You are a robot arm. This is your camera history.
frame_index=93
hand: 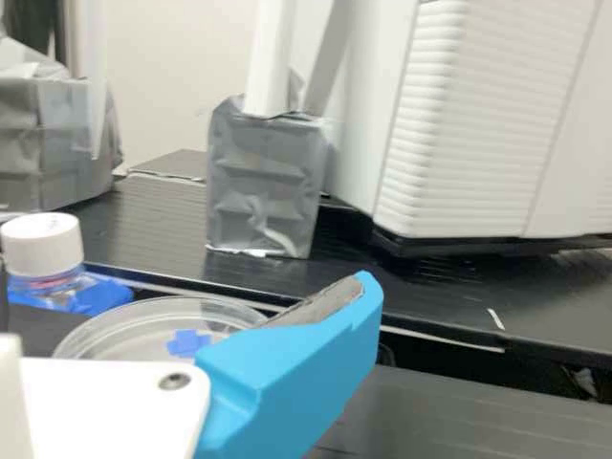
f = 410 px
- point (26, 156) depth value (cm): 36.3
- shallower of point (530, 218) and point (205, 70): point (530, 218)
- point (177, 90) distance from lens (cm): 105.3
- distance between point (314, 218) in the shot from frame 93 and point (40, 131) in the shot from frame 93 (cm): 24.6
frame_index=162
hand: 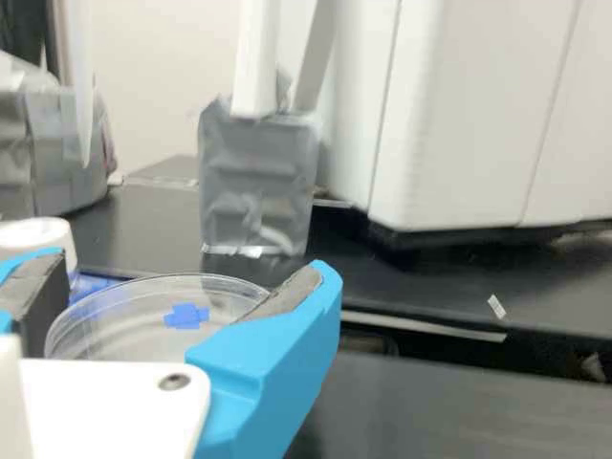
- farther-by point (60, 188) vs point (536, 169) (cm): 5.4
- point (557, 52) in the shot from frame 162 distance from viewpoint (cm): 31.4
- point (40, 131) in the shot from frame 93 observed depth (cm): 36.0
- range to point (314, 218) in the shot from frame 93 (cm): 34.1
